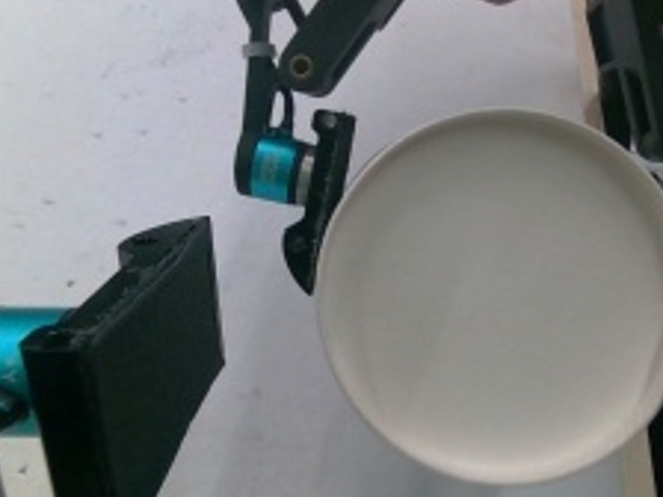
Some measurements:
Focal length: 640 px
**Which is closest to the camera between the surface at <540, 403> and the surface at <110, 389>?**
The surface at <110, 389>.

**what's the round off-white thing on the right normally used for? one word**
Serving

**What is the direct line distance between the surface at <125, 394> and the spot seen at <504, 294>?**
About 54 mm.

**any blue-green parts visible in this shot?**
Yes, there are shiny blue-green cylindrical parts on the left and near the top center.

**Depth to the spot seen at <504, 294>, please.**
About 96 mm.

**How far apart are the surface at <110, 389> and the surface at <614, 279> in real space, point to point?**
About 71 mm.

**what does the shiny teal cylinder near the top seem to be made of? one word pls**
Metal

